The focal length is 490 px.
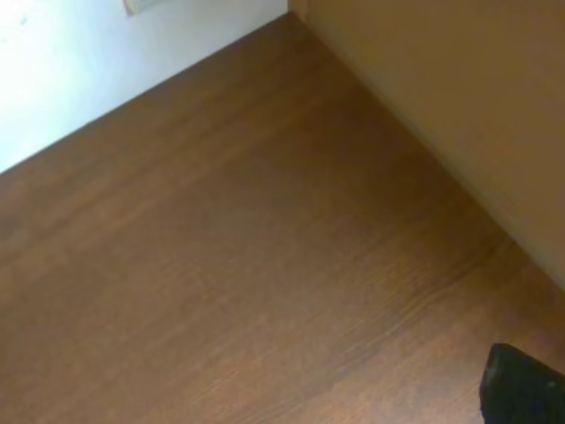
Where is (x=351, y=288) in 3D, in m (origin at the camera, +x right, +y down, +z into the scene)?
(0.073, 0.083, 0.541)

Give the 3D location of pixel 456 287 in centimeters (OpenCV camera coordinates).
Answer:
(18.8, 8.1, 55.1)

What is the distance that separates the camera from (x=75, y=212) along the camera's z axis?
1.812ft

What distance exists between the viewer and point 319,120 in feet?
2.035

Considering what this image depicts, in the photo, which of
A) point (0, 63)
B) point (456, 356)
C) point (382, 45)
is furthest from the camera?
point (382, 45)

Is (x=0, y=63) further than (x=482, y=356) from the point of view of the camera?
No

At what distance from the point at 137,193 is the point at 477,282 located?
398 mm

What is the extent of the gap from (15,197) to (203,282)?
0.254 metres

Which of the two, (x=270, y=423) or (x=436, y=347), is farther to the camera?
(x=436, y=347)

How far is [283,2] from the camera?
65.8 cm

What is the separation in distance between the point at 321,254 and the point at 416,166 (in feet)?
0.542

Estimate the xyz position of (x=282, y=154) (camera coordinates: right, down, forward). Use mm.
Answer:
(-1, -71, 599)

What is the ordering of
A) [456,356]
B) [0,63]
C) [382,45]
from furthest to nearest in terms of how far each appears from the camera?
[382,45] > [456,356] > [0,63]

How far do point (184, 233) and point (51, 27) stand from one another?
25.7 centimetres

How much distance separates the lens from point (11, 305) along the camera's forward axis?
19.97 inches

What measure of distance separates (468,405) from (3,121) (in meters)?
0.573

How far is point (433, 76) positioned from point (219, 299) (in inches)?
13.14

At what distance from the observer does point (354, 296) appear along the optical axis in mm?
539

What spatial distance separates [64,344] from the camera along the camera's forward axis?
0.497 m

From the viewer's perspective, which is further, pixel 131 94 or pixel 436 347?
pixel 131 94

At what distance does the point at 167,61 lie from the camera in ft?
1.979

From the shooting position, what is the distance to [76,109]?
1.849ft

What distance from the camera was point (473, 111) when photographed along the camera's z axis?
518mm
